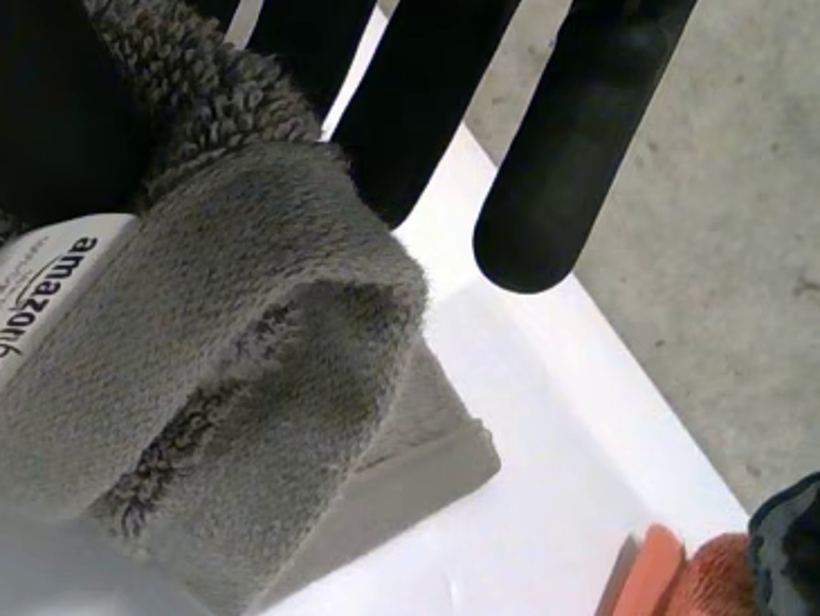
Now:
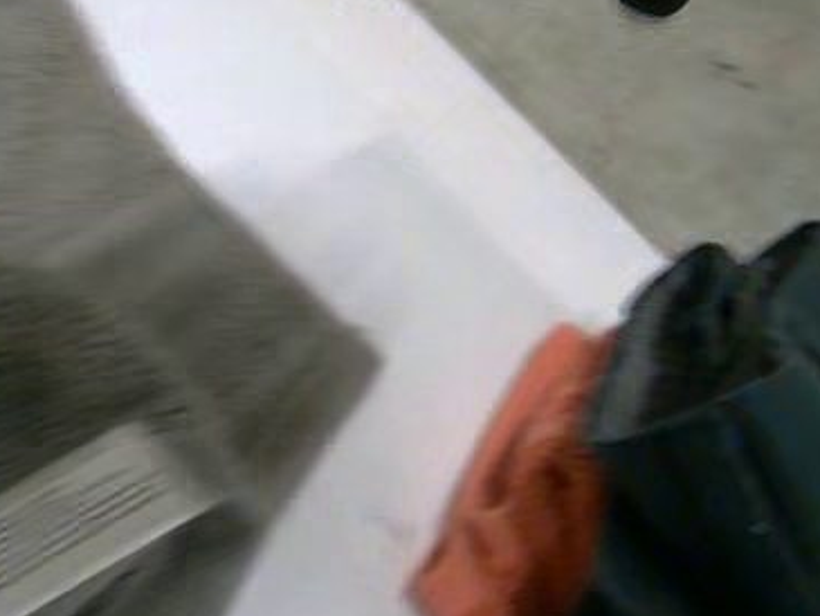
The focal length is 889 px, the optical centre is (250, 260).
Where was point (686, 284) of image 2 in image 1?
out of view
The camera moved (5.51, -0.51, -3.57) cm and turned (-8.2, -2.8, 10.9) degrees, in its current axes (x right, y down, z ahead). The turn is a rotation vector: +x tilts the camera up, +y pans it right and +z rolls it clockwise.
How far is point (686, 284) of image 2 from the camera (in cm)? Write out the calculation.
Same point in image 1: out of view, so can't triangulate
Depth by eye ≈ 31.6 cm
